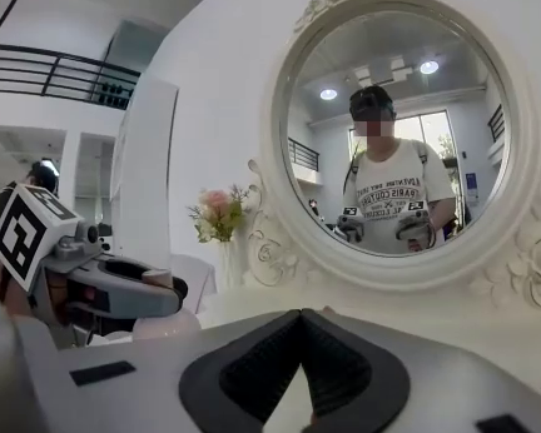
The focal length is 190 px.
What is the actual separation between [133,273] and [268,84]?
0.487 m

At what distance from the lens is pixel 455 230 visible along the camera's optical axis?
0.680 feet

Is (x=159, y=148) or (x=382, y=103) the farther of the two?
(x=159, y=148)

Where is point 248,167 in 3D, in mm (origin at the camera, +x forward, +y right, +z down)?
(494, -59, -130)

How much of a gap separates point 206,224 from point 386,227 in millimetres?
411

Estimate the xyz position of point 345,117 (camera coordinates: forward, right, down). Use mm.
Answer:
(350, 151, -212)

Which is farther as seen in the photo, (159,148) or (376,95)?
(159,148)

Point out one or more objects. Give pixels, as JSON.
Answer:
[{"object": "oval mirror", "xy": [397, 144]}]

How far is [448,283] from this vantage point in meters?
0.191

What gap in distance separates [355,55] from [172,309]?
1.826ft

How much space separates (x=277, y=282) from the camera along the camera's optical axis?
16.63 inches

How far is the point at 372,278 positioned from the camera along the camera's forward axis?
0.269 metres

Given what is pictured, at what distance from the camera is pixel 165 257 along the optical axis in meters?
1.017

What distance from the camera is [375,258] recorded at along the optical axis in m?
0.282

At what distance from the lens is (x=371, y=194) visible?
31.3 centimetres

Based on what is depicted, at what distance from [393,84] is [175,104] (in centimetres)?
121.3

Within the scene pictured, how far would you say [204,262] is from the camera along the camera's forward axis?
71.4cm

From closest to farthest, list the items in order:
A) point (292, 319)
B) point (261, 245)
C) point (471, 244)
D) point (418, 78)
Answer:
point (292, 319), point (471, 244), point (418, 78), point (261, 245)
